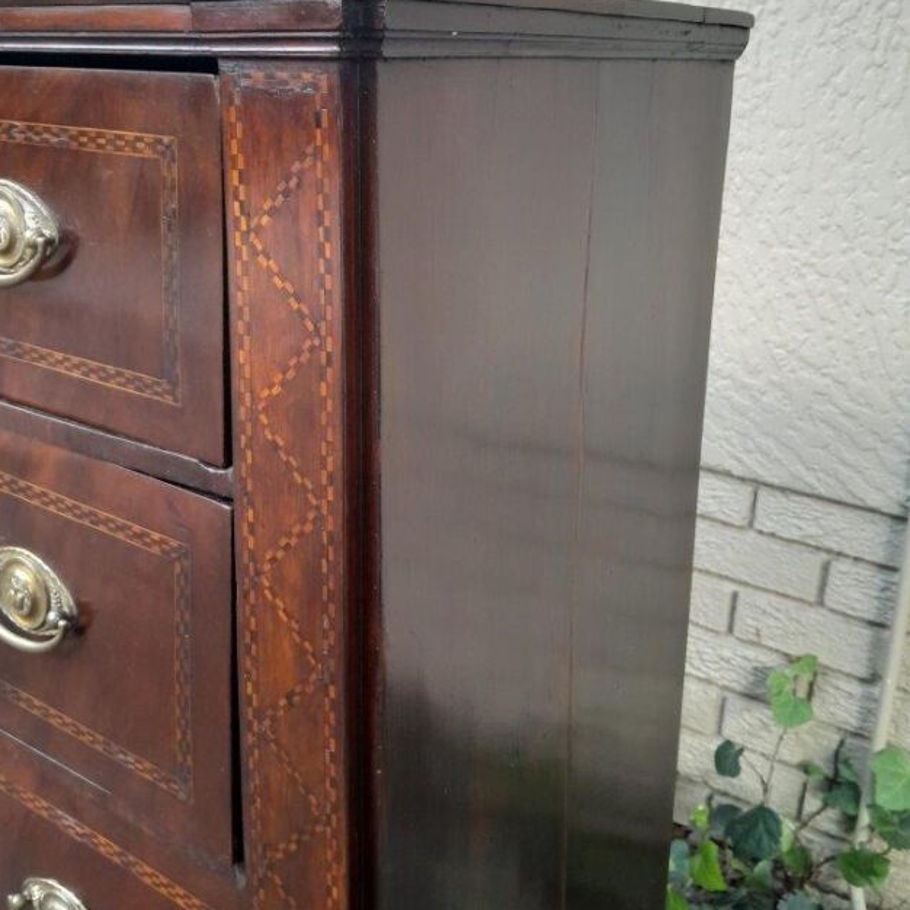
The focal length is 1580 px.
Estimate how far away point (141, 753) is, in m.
1.228
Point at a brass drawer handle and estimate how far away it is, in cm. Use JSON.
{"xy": [0, 233], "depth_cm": 119.9}
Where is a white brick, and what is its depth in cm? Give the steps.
Pixel: (808, 633)
Edges: (737, 608), (880, 656)
Span in pixels = √((880 − 737)² + (656 − 608)²) = 151 px
True span ≈ 17.2 cm
Depth = focal length × true span / span in pixels = 1580 × 17.2 / 151 = 180.0 cm
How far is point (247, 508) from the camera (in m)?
1.122
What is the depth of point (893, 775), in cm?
167.4
